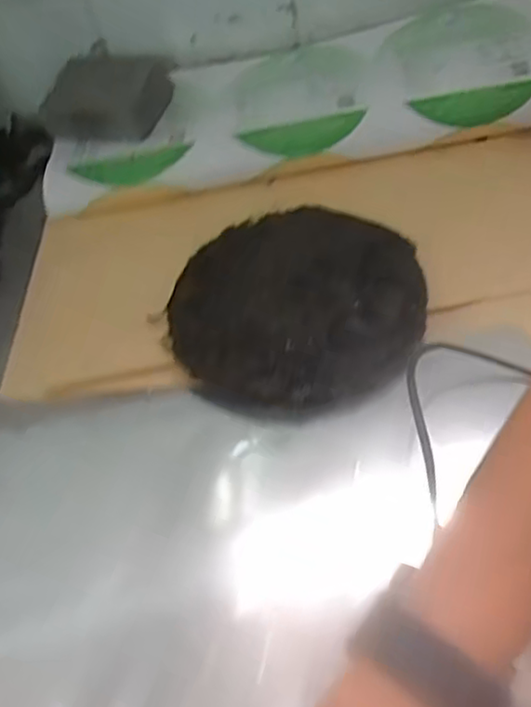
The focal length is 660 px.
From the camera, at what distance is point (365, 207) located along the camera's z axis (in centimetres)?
55.7

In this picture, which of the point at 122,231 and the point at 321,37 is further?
the point at 321,37

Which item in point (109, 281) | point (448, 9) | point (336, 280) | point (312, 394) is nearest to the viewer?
point (312, 394)

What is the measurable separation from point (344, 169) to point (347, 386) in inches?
9.18

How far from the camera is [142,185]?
0.603 metres

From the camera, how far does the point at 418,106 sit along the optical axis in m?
0.583

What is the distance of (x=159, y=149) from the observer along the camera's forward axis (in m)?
0.604

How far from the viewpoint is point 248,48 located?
679 millimetres

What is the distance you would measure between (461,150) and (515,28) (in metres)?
0.138

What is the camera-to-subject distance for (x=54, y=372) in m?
0.530

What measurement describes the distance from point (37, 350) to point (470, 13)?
508 millimetres

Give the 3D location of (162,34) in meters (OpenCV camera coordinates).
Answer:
(-0.106, -0.327, 0.666)

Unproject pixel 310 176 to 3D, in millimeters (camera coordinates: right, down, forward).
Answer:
(40, -161, 592)

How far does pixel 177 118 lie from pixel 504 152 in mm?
303

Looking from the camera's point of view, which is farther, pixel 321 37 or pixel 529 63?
pixel 321 37

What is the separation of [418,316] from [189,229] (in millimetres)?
216

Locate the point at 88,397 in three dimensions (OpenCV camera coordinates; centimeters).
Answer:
(-13.5, 3.3, 51.9)

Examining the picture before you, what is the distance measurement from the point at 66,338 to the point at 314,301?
202 mm

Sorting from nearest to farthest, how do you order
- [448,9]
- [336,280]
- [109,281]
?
[336,280] < [109,281] < [448,9]

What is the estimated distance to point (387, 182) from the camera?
1.856ft

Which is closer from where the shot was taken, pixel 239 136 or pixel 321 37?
pixel 239 136

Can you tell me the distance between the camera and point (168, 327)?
52.7 centimetres

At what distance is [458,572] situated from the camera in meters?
0.250
